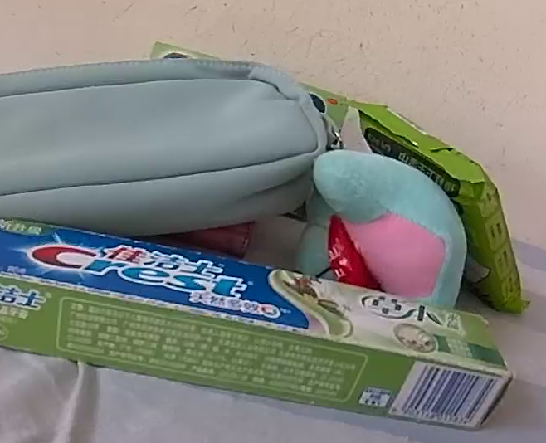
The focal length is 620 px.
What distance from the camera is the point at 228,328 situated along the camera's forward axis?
201mm

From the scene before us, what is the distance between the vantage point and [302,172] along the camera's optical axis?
10.08 inches

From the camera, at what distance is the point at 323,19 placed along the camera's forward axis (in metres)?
0.455

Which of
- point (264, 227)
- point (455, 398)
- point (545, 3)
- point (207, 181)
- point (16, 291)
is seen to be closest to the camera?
point (16, 291)

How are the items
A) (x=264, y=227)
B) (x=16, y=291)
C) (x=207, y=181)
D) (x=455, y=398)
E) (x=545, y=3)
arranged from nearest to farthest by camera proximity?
(x=16, y=291)
(x=455, y=398)
(x=207, y=181)
(x=264, y=227)
(x=545, y=3)

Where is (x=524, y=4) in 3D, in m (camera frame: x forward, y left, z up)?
(0.445, -0.201, 0.178)

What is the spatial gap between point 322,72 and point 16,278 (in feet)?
1.096

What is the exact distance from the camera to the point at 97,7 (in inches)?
17.74

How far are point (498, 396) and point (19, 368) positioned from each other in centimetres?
17.6

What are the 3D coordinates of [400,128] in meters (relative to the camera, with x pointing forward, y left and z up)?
(0.299, -0.063, 0.047)

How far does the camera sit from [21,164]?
0.235 metres

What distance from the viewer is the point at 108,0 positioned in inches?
17.69

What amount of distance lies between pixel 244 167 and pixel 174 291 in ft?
0.218

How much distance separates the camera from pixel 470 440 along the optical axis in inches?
8.72

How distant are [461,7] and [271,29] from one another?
0.148 metres

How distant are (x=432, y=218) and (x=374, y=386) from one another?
7.9 centimetres

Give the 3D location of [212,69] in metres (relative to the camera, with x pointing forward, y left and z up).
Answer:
(0.308, 0.029, 0.078)

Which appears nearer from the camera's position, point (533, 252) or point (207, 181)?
point (207, 181)

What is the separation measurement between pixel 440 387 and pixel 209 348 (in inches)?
3.41

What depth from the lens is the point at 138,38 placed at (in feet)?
1.512

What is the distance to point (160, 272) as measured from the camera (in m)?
0.214

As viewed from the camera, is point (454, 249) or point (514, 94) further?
point (514, 94)

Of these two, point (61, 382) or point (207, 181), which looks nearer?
point (61, 382)
